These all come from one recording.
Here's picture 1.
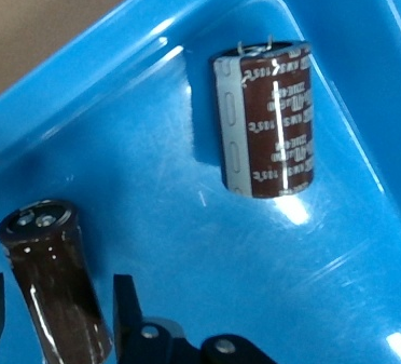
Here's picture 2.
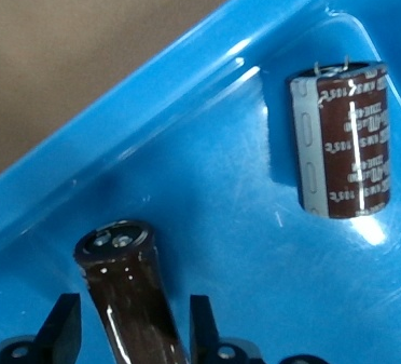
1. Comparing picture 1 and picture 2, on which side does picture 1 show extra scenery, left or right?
Right.
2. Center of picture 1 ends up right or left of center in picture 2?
Right.
